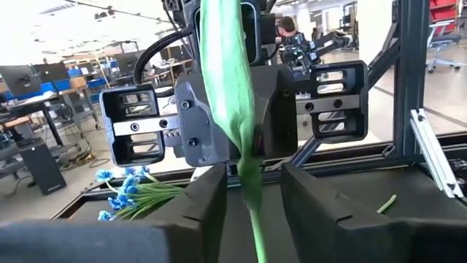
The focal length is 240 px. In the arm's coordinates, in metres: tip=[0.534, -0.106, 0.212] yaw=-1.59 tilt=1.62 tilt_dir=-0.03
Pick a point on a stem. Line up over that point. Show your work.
Stem: at (251, 197)
Going straight down, the gripper lands at: (257, 174)
Offset right in the picture: about -0.004 m
Offset up in the picture: about -0.008 m
Picture right, in the arm's axes = (cos(yaw), sin(yaw)) = (cos(-1.59), sin(-1.59)) = (-0.019, -1.000)
Picture up, in the arm's axes = (-sin(yaw), cos(yaw)) = (1.000, -0.019)
Move = offset right * picture right + offset up * picture up = -0.004 * (-0.019, -1.000) + (-0.008) * (1.000, -0.019) = (-0.008, 0.004) m
Target = tip + move = (0.534, -0.106) + (-0.008, 0.004) = (0.526, -0.102) m
Distance to move = sqrt((-0.008)^2 + 0.004^2) = 0.009 m
Lined up before the move (within 0.02 m)? 0.009 < 0.02, so yes
